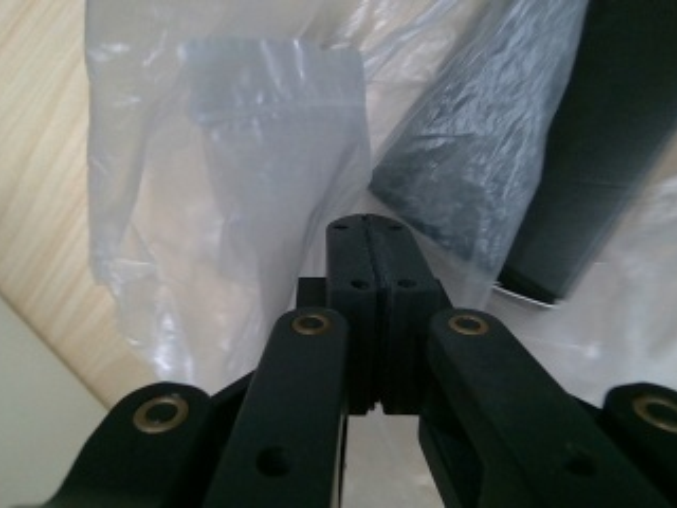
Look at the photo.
Input: For this image, determine the depth of the surface at x=470, y=365. [centimeters]
Output: 6.6
Input: Work out how far the surface at x=1, y=331 is from the surface at x=39, y=121. [centimeters]
Output: 9.4
Input: Tell me how far it is between the surface at x=127, y=81 and the surface at x=595, y=83. [centimeters]
Output: 17.5
